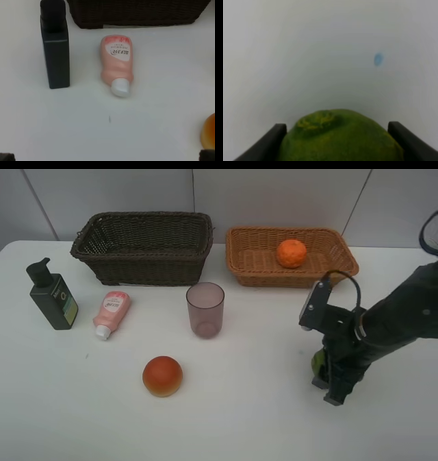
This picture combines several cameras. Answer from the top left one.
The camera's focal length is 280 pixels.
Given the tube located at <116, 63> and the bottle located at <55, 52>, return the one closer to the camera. The bottle
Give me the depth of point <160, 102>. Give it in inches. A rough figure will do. 18 in
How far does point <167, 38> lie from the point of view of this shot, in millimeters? 538 mm
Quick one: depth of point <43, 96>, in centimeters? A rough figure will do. 43 cm
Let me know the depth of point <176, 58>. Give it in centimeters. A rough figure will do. 51 cm
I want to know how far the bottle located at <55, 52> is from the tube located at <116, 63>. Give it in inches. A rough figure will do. 4 in
